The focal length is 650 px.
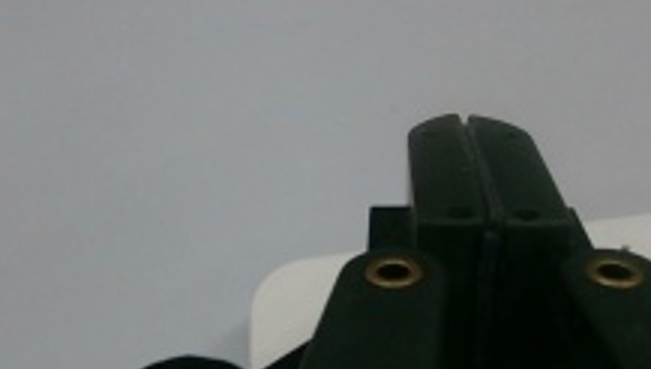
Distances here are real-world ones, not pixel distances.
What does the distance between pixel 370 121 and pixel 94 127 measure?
0.381 ft

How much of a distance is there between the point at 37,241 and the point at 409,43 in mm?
183

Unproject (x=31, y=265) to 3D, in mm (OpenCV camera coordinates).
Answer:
(-100, 28, 239)

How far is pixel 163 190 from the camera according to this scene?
259 millimetres

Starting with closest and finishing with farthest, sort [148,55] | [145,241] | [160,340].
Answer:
[160,340] < [145,241] < [148,55]

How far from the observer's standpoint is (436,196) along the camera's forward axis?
82 mm

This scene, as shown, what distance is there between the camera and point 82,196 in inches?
10.26

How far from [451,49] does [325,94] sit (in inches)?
2.66

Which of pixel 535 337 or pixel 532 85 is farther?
pixel 532 85

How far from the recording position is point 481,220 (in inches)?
3.02

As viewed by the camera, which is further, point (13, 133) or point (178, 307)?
point (13, 133)

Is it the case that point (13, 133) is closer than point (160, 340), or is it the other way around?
point (160, 340)

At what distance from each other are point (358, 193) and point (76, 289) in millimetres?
102

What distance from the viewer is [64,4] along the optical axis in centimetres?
36.4

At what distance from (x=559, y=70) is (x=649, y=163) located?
68 mm

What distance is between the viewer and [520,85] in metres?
0.286

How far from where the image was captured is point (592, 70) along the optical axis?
290 millimetres

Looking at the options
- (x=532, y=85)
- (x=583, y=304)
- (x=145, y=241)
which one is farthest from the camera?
(x=532, y=85)

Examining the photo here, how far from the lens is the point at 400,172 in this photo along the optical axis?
254 mm

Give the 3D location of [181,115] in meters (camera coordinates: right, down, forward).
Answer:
(-0.060, -0.029, 0.290)

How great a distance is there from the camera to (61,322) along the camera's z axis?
0.725 feet

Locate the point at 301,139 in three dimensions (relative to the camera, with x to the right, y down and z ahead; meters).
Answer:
(-0.009, -0.018, 0.273)

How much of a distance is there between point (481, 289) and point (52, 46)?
309 mm
